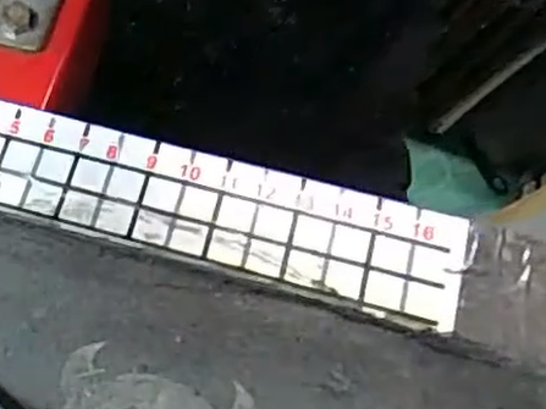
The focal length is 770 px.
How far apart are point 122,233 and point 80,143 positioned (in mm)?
29

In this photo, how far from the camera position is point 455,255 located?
0.679 feet

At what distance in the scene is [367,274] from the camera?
202 millimetres

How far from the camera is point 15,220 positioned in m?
0.193

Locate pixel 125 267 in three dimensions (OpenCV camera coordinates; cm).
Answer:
(-3.7, 1.6, 19.1)

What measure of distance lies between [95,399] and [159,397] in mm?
15

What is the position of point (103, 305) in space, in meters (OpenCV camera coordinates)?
(-0.042, 0.025, 0.187)

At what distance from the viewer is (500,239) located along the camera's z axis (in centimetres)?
21.0

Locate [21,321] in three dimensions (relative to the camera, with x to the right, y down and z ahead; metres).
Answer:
(-0.062, 0.029, 0.183)

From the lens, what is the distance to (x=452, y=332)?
0.651ft

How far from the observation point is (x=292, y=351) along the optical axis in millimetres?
191

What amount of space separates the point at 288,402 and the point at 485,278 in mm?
59

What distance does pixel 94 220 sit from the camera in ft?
0.645

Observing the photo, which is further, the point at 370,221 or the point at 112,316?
the point at 370,221

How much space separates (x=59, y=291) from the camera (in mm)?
187

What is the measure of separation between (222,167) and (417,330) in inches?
2.50

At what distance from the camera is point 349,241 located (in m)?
0.205

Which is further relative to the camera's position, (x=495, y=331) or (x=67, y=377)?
(x=495, y=331)

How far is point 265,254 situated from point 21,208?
2.57 inches
